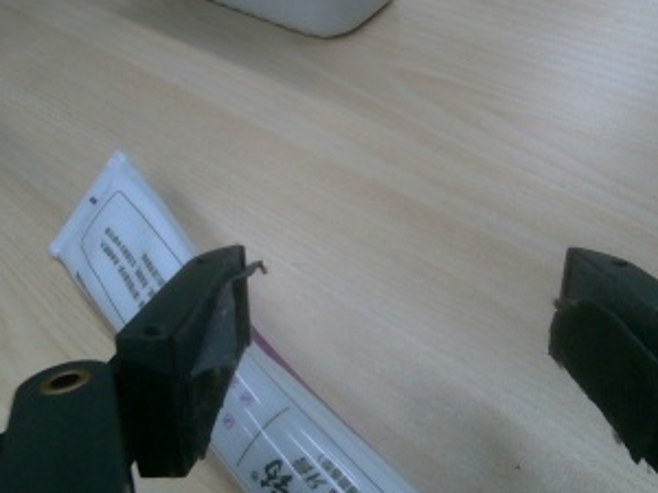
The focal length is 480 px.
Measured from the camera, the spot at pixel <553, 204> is 7 inches away.
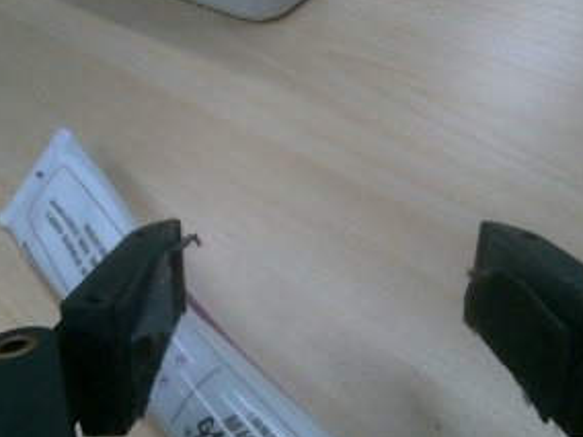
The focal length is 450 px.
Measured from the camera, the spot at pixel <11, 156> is 8 inches away.
